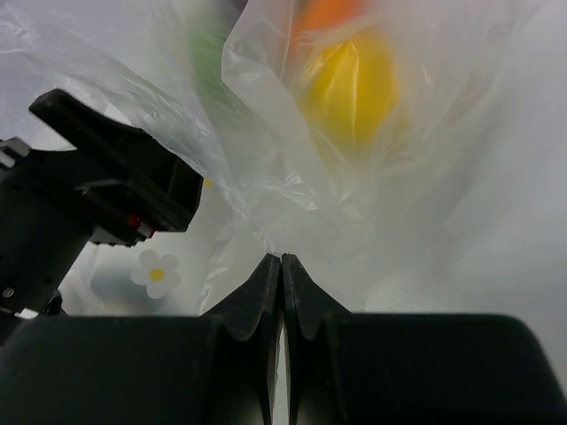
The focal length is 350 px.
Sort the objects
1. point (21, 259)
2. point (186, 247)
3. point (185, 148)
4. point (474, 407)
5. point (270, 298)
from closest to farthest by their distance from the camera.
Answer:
point (474, 407) → point (270, 298) → point (21, 259) → point (185, 148) → point (186, 247)

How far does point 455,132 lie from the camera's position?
0.793 ft

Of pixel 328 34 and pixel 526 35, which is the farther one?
pixel 328 34

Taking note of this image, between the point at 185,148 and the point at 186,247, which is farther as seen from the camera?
the point at 186,247

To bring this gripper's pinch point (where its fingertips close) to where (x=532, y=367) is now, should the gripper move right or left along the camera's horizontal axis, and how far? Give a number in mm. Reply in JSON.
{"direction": "right", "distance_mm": 23}

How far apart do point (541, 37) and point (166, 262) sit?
14.18 inches

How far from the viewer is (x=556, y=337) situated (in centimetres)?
19.8

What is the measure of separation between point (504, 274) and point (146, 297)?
32.6 centimetres

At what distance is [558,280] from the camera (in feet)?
0.661

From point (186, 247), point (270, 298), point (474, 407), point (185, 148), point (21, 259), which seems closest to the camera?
point (474, 407)

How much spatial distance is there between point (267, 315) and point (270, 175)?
23.0cm

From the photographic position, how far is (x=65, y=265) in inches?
7.78

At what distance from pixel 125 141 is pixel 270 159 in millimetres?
136

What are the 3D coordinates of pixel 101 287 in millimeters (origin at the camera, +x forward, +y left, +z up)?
(407, 210, -90)

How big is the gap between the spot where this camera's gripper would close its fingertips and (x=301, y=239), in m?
0.135

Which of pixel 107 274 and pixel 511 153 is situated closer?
pixel 511 153

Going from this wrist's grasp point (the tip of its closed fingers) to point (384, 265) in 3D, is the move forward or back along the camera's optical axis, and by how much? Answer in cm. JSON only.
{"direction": "forward", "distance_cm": 10.5}

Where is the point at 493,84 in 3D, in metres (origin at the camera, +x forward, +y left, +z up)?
(0.233, -0.143, 0.085)

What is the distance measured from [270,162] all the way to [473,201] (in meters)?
0.159

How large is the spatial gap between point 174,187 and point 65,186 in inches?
2.28

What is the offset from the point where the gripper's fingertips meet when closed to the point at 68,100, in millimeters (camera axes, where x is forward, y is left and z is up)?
(14, 100, 73)

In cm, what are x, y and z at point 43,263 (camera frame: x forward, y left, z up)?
(18.5, 12.7, -2.8)

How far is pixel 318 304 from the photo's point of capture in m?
0.089

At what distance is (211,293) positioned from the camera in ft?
1.077

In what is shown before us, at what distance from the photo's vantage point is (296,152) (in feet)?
0.974

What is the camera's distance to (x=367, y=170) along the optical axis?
0.902 feet

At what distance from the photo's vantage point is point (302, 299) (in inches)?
3.60
